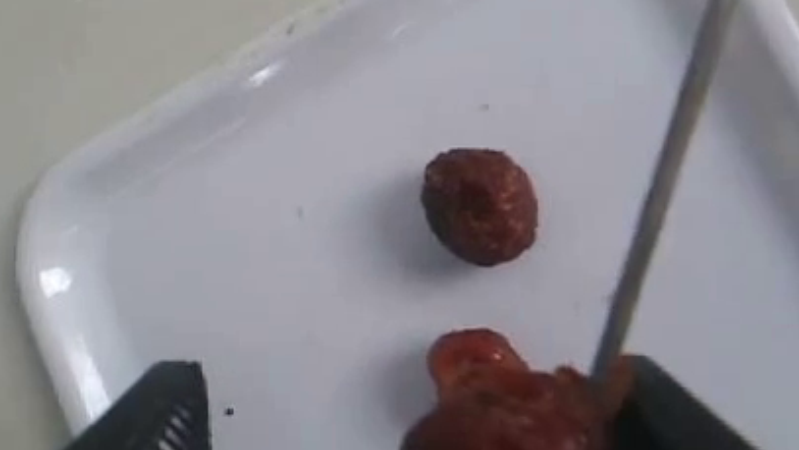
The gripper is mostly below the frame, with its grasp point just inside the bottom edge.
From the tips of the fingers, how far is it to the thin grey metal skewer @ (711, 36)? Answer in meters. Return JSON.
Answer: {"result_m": 0.119}
